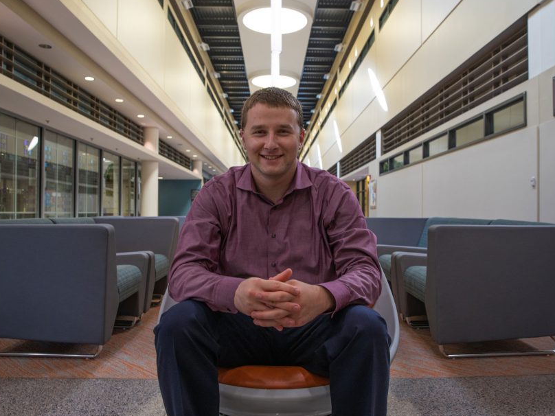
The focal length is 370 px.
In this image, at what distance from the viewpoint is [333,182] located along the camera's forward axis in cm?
141

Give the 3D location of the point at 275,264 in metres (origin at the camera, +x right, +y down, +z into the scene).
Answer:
(0.00, 0.20, 1.30)

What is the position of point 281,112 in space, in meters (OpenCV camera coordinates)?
(0.01, -0.34, 1.34)

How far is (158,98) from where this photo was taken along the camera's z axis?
8.54 m

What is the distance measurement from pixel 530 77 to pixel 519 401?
12.7ft

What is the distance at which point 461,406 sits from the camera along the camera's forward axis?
1.72m

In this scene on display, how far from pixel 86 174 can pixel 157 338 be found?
878 centimetres

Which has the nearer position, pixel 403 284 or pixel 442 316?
pixel 442 316

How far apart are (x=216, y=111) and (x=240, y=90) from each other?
397 centimetres

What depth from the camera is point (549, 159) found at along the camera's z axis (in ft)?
12.9

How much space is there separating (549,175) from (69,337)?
4634mm

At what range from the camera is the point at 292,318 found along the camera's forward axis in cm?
103

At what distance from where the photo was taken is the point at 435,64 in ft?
22.1

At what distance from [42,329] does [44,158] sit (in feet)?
19.4

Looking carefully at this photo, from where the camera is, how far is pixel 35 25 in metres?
4.92

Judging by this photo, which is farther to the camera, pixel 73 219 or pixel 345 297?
pixel 73 219

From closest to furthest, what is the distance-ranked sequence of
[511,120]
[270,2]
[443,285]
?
[443,285] → [511,120] → [270,2]

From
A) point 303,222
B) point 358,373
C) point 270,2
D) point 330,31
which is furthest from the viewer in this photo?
point 330,31

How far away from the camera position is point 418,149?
7856 millimetres

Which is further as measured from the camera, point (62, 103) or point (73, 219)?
point (62, 103)

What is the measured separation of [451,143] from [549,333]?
15.3 feet

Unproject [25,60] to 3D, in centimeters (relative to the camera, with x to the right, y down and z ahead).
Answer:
(-385, -227, 581)

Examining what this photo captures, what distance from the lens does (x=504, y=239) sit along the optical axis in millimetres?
2122
